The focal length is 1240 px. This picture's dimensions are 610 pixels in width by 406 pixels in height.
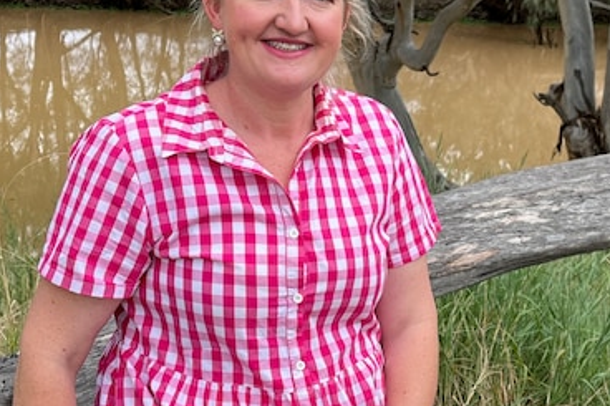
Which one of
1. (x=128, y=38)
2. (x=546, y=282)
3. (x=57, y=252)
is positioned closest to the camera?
(x=57, y=252)

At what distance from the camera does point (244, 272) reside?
5.17ft

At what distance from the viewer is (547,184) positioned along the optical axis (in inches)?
99.1

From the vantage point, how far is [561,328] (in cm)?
328

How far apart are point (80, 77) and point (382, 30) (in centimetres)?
780

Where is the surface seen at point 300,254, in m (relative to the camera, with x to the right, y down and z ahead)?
(-0.01, 0.07, 1.62)

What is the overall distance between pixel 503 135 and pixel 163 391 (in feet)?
31.3

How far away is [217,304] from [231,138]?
0.71ft

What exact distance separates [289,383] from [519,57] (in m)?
14.4

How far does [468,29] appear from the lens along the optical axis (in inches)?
711

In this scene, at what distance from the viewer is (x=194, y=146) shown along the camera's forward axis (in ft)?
5.15

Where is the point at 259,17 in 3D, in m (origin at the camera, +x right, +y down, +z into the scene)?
(-0.06, -0.24, 1.59)

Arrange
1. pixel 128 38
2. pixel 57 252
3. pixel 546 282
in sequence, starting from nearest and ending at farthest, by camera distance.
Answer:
1. pixel 57 252
2. pixel 546 282
3. pixel 128 38

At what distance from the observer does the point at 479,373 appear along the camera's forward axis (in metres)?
3.12

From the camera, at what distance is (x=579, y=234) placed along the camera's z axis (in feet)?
8.09

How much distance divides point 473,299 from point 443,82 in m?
10.3

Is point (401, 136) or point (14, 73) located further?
point (14, 73)

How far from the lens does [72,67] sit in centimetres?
1342

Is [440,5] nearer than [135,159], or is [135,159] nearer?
[135,159]

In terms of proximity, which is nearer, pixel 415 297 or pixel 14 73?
pixel 415 297

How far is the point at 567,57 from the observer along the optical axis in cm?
655

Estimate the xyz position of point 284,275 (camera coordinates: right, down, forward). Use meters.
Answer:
(-0.03, 0.09, 1.59)

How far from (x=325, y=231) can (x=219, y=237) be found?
0.14m
